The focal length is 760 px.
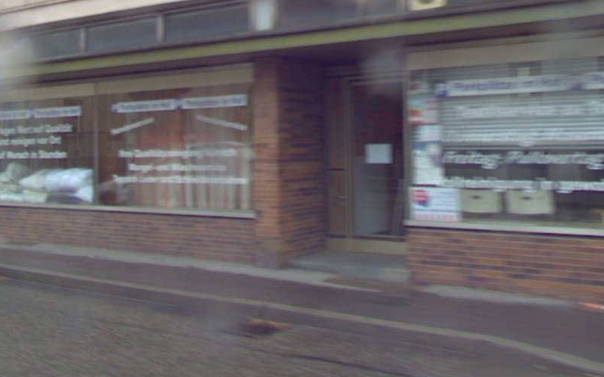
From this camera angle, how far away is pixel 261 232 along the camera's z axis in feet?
29.1

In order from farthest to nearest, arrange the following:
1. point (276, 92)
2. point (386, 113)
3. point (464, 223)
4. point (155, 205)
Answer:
point (386, 113) > point (155, 205) > point (276, 92) > point (464, 223)

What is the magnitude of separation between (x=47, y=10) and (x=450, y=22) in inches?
233

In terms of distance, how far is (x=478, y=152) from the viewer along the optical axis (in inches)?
285

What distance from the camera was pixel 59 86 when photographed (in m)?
10.7

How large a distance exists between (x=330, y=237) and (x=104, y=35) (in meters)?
4.14

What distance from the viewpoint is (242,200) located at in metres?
9.87

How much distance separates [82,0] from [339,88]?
356 centimetres

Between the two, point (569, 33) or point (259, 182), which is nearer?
point (569, 33)

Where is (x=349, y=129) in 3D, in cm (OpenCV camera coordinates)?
(60, -73, 958)

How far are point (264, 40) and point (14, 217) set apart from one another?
9.82 ft

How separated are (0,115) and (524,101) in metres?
8.08

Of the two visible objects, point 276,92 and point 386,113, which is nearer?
point 276,92

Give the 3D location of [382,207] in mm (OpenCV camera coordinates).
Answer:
(1049, 229, 10016)

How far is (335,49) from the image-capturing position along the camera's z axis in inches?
331

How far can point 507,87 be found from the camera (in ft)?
23.4

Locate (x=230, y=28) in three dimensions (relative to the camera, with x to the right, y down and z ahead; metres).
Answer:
(-0.84, -1.81, 8.63)

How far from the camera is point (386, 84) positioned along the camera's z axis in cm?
1041

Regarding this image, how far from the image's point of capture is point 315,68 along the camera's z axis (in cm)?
894

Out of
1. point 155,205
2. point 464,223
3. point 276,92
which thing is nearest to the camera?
point 464,223

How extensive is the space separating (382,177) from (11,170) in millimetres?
5883

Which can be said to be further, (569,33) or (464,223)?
(464,223)

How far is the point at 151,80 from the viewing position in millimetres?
9630
